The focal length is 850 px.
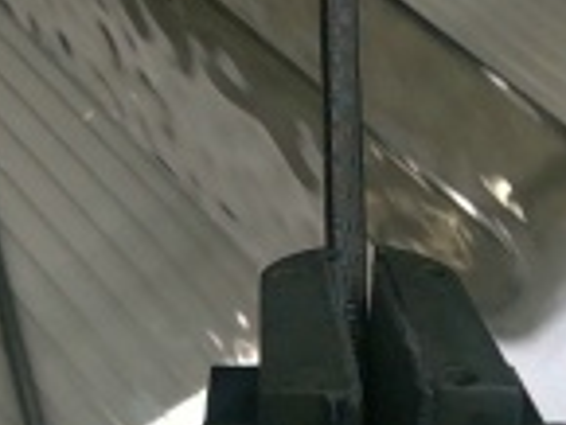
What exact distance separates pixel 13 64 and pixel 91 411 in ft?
0.41

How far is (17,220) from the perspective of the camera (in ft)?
0.79

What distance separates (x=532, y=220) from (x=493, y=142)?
21 mm

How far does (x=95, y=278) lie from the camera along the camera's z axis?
0.760ft

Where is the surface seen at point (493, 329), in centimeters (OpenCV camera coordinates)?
(5.8, 3.3, 23.3)

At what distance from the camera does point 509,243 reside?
0.692ft

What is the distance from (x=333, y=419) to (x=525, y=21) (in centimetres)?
27.7

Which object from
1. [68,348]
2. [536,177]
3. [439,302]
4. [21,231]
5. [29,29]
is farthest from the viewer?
[29,29]

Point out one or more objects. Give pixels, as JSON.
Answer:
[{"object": "single black chopstick", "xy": [341, 33]}]

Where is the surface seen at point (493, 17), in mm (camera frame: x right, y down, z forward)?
(79, -72, 322)

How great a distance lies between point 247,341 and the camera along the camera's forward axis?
0.23 meters

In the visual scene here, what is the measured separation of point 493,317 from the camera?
0.23 metres

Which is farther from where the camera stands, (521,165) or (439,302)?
(521,165)

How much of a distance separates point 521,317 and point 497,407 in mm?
158

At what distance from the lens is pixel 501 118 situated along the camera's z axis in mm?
190

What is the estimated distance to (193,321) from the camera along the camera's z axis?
0.747 feet

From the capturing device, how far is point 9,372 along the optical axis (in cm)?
21.2

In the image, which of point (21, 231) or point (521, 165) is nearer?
point (521, 165)
